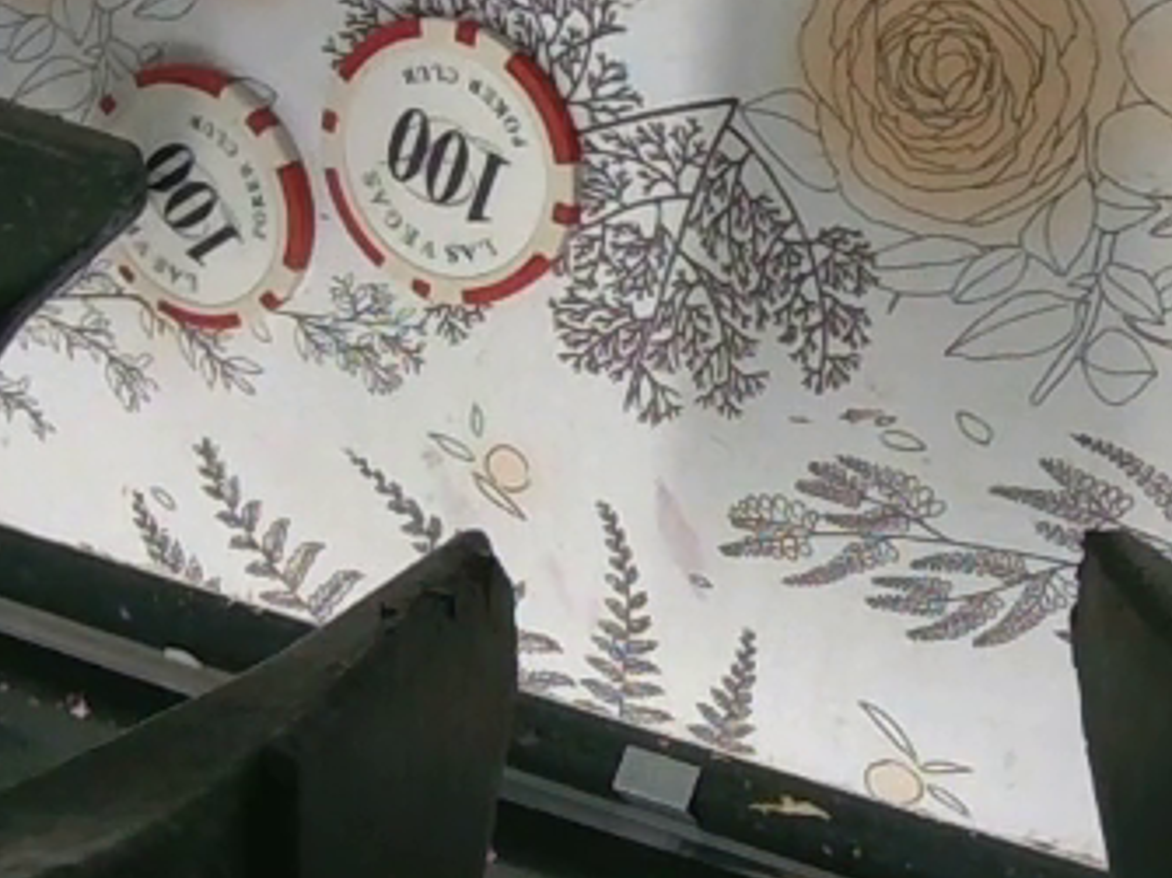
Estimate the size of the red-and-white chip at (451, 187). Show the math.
Physical span ≈ 3.9 cm
Opposite edges: (451, 22), (451, 302)
Apparent span = 302 - 22 = 280 px
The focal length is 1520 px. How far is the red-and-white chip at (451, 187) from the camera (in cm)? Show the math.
Distance from the camera = focal length × physical span / apparent span = 1520 × 3.9 / 280 = 21.2 cm
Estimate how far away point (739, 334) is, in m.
0.205
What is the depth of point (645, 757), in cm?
23.9
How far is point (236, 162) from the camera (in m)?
0.223
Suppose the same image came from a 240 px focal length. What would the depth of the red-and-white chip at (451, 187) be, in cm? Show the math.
Distance from the camera = focal length × physical span / apparent span = 240 × 3.9 / 280 = 3.3 cm
